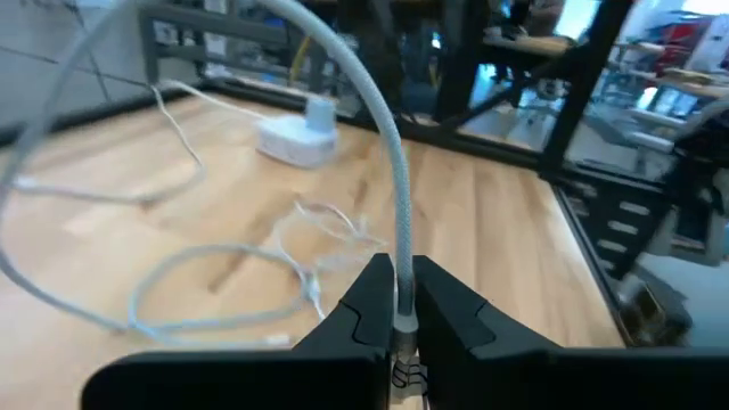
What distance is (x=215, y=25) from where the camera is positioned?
2293mm

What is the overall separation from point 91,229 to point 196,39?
3.012 m

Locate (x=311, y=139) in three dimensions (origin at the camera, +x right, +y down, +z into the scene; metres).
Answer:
(-0.081, -0.100, 0.538)

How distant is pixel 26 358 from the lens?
234 millimetres

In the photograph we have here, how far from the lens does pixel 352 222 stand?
443 mm

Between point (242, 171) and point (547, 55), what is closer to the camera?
point (242, 171)

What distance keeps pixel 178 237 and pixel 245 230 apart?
6.4cm

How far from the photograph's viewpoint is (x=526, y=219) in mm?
528

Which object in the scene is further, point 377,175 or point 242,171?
point 377,175

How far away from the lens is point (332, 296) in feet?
1.084

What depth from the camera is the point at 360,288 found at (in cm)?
8.0

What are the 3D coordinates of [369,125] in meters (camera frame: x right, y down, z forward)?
(0.004, -0.165, 0.742)

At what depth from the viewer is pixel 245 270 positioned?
33.8cm

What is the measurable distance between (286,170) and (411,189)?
0.184 m

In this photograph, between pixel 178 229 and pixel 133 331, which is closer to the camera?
pixel 133 331

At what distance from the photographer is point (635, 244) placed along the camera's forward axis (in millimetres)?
695

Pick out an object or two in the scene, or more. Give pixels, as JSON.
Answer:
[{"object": "white USB cable", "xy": [402, 216]}]

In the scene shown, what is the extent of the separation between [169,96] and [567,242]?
725 mm
